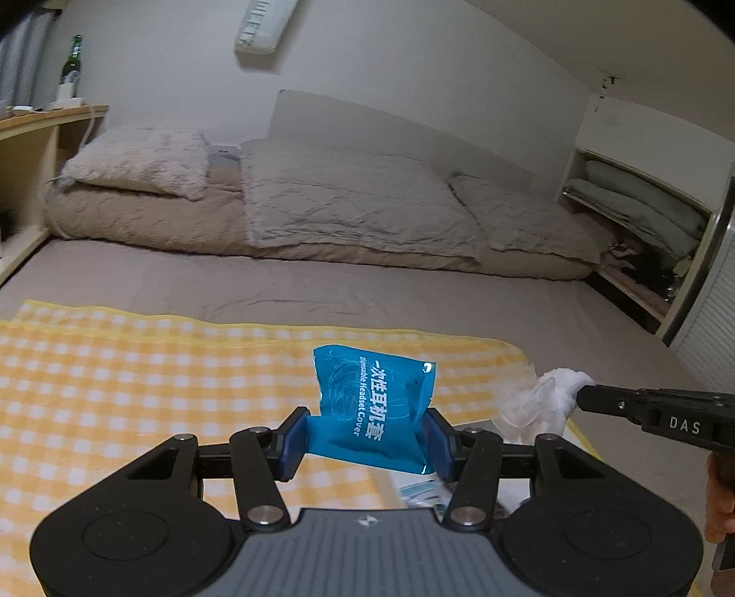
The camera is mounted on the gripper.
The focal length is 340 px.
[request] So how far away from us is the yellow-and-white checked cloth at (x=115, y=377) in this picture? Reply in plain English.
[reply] 13.8 inches from the camera.
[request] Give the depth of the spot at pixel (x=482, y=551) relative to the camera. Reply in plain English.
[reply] Around 1.9 inches.
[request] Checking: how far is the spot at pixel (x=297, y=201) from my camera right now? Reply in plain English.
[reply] The depth is 30.0 inches.
